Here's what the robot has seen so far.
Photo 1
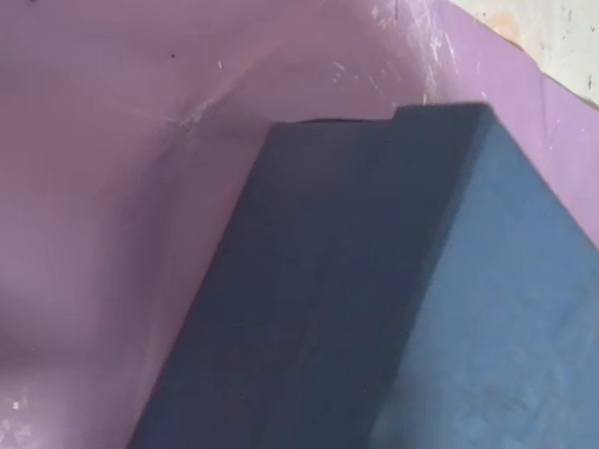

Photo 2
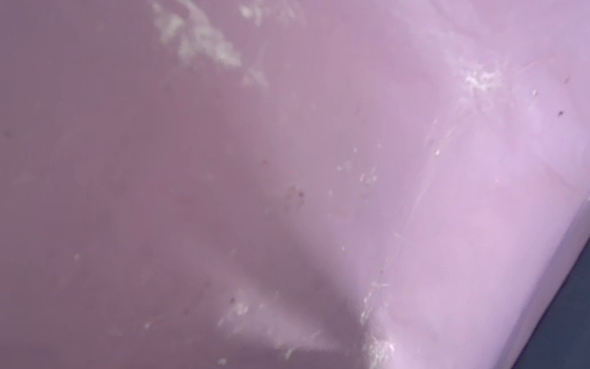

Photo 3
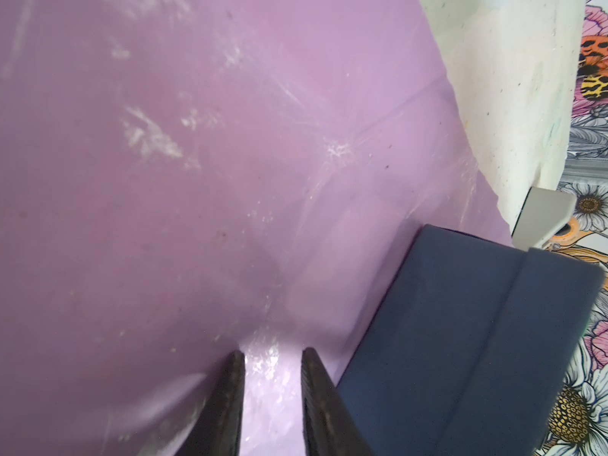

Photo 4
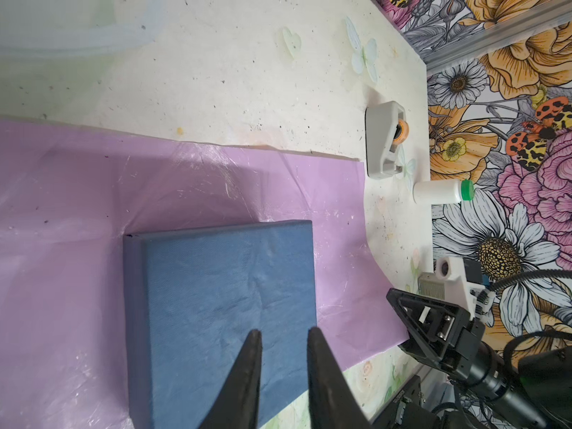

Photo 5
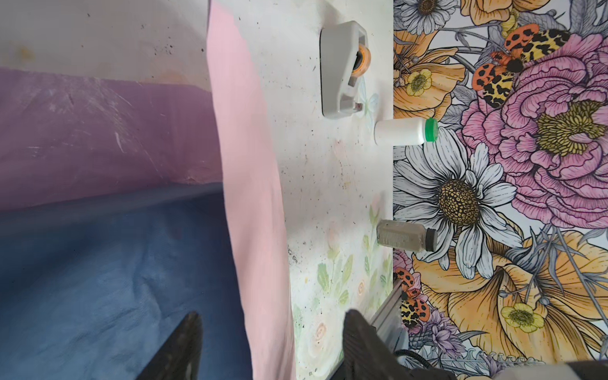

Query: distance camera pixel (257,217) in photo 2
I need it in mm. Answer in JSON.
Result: {"answer_mm": 76}
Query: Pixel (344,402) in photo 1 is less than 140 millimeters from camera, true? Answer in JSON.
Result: {"answer": true}
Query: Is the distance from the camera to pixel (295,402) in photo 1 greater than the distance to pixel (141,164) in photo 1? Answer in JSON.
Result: {"answer": false}
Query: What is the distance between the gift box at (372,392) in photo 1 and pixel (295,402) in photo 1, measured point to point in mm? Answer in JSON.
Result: {"answer_mm": 20}
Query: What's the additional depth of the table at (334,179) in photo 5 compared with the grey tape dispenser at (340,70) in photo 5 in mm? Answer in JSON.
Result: {"answer_mm": 63}
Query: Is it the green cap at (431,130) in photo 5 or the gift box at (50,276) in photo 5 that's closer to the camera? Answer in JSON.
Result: {"answer": "gift box"}
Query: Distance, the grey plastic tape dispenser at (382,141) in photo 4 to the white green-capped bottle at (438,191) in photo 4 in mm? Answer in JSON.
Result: {"answer_mm": 223}
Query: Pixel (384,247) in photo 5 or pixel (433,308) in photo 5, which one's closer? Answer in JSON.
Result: {"answer": "pixel (384,247) in photo 5"}
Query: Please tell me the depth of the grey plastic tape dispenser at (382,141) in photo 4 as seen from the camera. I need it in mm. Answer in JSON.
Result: {"answer_mm": 400}
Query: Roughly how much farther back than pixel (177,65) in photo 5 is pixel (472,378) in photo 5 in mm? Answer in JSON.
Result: {"answer_mm": 512}
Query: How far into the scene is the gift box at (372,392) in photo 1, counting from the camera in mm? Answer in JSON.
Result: {"answer_mm": 94}
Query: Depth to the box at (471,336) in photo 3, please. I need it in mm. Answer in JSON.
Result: {"answer_mm": 128}
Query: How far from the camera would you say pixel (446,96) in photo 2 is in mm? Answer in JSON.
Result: {"answer_mm": 88}
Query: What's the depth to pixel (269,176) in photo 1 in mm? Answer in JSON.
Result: {"answer_mm": 150}
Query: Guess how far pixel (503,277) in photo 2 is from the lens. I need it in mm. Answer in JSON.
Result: {"answer_mm": 115}
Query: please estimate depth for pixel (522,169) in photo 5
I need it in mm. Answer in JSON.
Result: {"answer_mm": 607}
